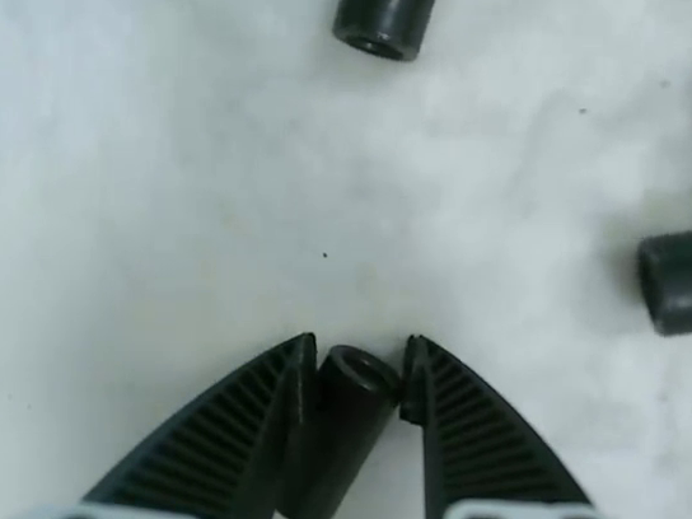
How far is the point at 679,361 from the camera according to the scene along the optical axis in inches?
5.12

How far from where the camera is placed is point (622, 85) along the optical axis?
0.411 feet

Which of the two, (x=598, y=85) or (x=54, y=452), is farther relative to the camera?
(x=54, y=452)

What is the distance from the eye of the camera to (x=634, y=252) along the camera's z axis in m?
0.130

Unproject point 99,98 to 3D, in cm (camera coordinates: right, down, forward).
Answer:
(-6.8, -4.4, 15.9)

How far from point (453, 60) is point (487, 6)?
1.3 centimetres

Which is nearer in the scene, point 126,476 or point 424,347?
point 126,476

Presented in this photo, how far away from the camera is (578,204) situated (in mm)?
131

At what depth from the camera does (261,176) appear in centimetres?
15.0

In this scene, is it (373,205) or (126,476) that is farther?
(373,205)

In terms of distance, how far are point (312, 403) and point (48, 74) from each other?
0.385 ft

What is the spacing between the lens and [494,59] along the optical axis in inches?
5.17

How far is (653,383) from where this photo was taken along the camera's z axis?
0.435 ft

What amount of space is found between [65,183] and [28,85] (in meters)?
0.029

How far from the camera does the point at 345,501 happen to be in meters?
0.161

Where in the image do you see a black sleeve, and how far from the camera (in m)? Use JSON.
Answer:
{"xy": [336, 431], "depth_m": 0.130}

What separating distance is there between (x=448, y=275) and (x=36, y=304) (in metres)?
0.123

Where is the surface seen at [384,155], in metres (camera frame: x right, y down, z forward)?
(0.010, -0.026, 0.141)
